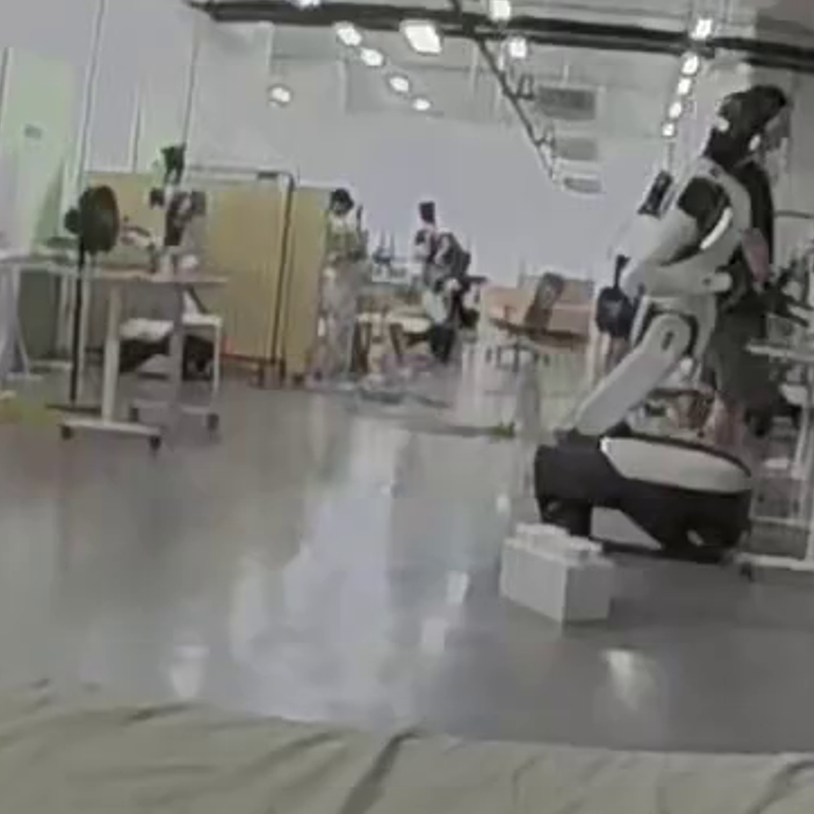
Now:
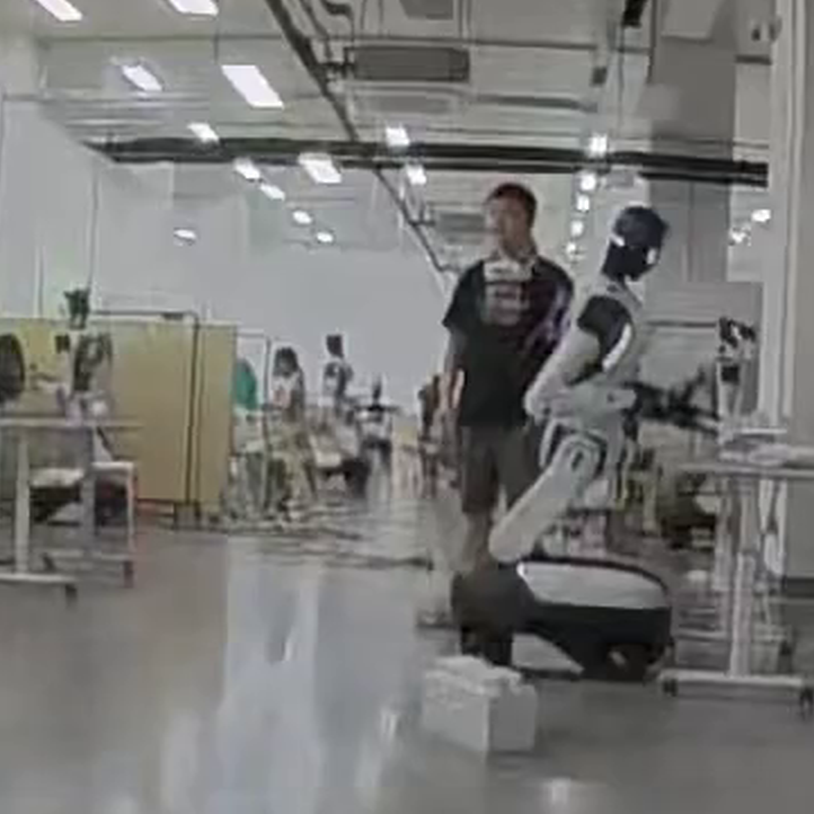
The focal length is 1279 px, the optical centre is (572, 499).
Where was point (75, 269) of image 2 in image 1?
[171, 125]
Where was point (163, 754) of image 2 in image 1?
[235, 603]
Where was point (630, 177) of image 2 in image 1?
[733, 62]
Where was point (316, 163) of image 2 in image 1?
[418, 31]
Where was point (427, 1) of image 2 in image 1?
out of view
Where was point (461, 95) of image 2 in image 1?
out of view
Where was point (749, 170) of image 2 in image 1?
out of view
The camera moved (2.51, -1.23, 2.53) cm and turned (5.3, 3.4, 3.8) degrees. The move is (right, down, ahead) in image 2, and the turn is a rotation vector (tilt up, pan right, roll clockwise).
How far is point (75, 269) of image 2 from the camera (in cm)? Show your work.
Match in image 1: (171, 125)
Lens distortion: too large to triangulate
Estimated depth ~ 725.0 cm
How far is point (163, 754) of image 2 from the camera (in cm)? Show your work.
Match in image 1: (235, 603)
Lens distortion: too large to triangulate
Estimated depth ~ 313.7 cm
